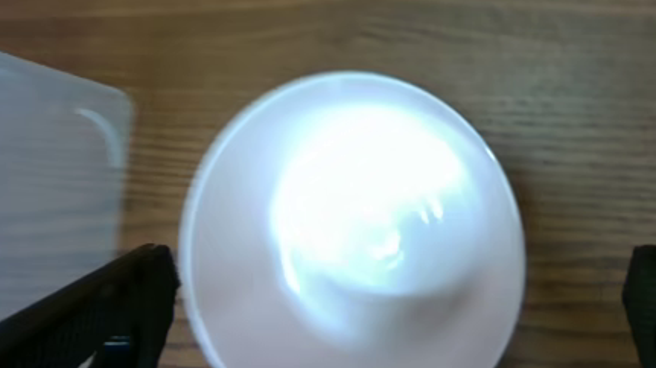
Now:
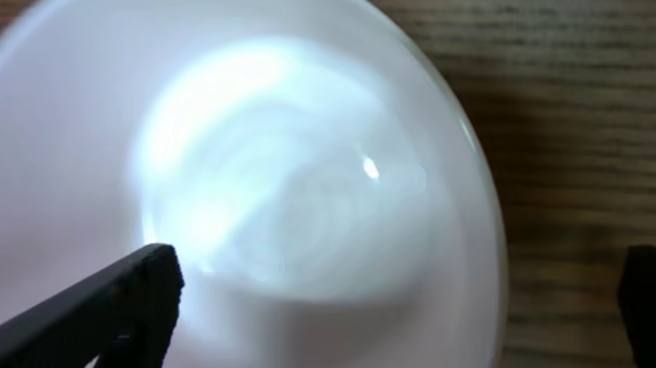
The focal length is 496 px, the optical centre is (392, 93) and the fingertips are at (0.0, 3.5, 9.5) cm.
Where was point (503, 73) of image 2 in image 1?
[520, 143]
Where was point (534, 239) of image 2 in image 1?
[543, 251]
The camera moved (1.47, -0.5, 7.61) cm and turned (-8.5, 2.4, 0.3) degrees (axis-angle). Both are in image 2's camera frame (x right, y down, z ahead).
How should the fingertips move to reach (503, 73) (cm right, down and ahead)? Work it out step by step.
In image 1: (520, 143)
Lens distortion: small
Corrected for the turn = (520, 143) rotated by (8.5, -2.4, -0.3) degrees = (498, 68)
Parallax in x = 498 - 503 = -5 px, too small to triangulate
Depth by eye: about 12.8 cm
Right of the camera = (x - centre x) * depth / focal length = (503 - 392) * 12.8 / 496 = 2.9 cm
Down from the camera = (y - centre y) * depth / focal length = (73 - 93) * 12.8 / 496 = -0.5 cm
Offset = (right, down, depth) - fingertips = (2.9, -0.5, 12.8) - (0.0, 3.5, 9.5) = (2.9, -4.0, 3.3) cm
If I closed now, would that point be between the fingertips? no
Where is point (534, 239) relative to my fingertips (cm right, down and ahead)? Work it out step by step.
In image 1: (543, 251)
Lens distortion: small
Corrected for the turn = (543, 251) rotated by (8.5, -2.4, -0.3) degrees = (516, 171)
Parallax in y = 171 - 239 = -68 px
Pixels from centre = 171 - 93 = 78 px
Depth = (focal length * move down - pixels from centre * move ahead) / parallax = (496 * (-0.5) - 78 * 7.61) / (-68) = (-248 - 593.58) / (-68) = -841.58 / (-68) = 12.4 cm
Right of the camera = (x - centre x) * depth / focal length = (534 - 392) * 12.4 / 496 = 3.5 cm
Down from the camera = (y - centre y) * depth / focal length = (239 - 93) * 12.4 / 496 = 3.7 cm
Offset = (right, down, depth) - fingertips = (3.5, 3.7, 12.4) - (0.0, 3.5, 9.5) = (3.5, 0.2, 2.9) cm
If I closed now, would that point be between the fingertips? no
